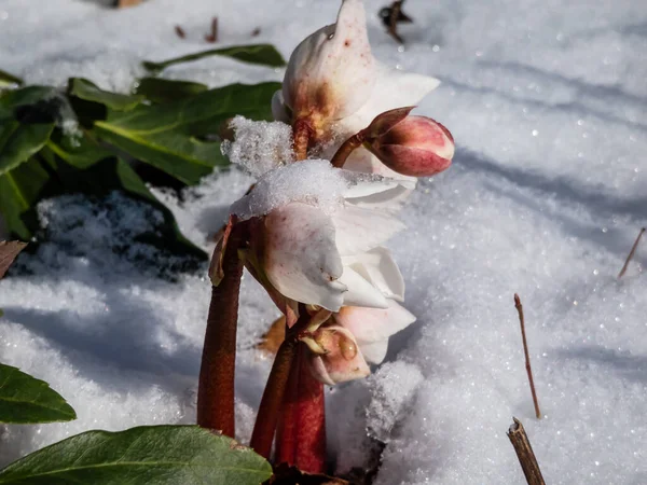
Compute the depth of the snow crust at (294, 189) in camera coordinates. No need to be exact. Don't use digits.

Thirty-one centimetres.

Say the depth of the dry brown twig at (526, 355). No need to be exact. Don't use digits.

Thirty-five centimetres.

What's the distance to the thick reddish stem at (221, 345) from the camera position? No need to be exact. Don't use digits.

Thirty-three centimetres.

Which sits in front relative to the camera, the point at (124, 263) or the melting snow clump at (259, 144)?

The melting snow clump at (259, 144).

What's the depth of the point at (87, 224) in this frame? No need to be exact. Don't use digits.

Forty-five centimetres.

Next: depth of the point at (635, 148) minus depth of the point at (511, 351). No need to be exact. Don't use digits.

Ten centimetres.

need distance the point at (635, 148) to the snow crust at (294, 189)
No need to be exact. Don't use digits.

Twenty-three centimetres.

